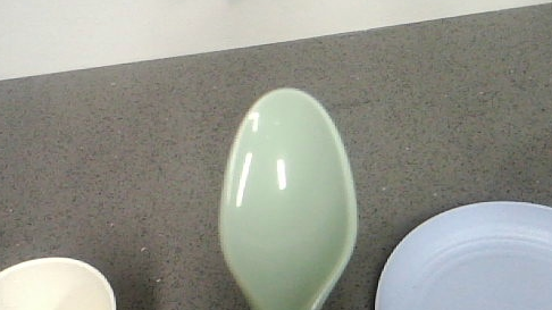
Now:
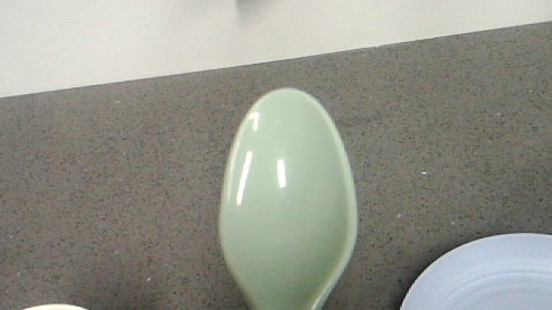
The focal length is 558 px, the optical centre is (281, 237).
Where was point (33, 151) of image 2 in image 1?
[31, 130]
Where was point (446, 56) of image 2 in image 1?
[432, 39]
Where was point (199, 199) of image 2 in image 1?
[192, 174]
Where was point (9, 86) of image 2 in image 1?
[8, 69]
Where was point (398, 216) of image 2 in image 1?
[382, 189]
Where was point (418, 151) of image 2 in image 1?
[403, 128]
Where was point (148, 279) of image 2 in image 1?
[142, 249]
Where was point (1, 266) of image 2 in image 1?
[1, 237]
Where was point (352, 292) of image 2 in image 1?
hidden
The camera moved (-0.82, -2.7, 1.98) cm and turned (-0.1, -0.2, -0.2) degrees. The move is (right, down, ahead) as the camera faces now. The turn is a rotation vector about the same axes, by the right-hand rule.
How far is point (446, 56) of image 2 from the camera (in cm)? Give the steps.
Same point in image 1: (432, 39)
Lens distortion: small
Without the rotation = (432, 39) rotated by (0.1, 0.2, 0.2) degrees = (435, 38)
Parallax in y = 38 - 56 = -18 px
Pixels from centre = 38 - 237 = -199 px
Depth = (focal length * move down - pixels from centre * move ahead) / parallax = (558 * (-2.7) - (-199) * 1.98) / (-18) = (-1506.6 - (-394.02)) / (-18) = -1112.58 / (-18) = 61.8 cm
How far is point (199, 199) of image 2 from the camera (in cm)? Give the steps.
Same point in image 1: (192, 174)
Lens distortion: small
Without the rotation = (192, 174) rotated by (0.1, 0.2, 0.2) degrees = (194, 173)
Parallax in y = 173 - 199 = -26 px
Pixels from centre = 173 - 237 = -64 px
Depth = (focal length * move down - pixels from centre * move ahead) / parallax = (558 * (-2.7) - (-64) * 1.98) / (-26) = (-1506.6 - (-126.72)) / (-26) = -1379.88 / (-26) = 53.1 cm
